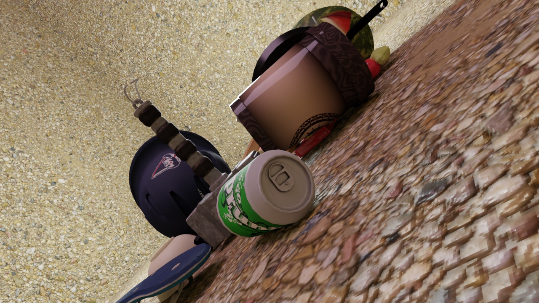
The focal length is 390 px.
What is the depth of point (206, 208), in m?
0.814
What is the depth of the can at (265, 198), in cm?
48.9
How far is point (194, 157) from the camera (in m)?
0.662
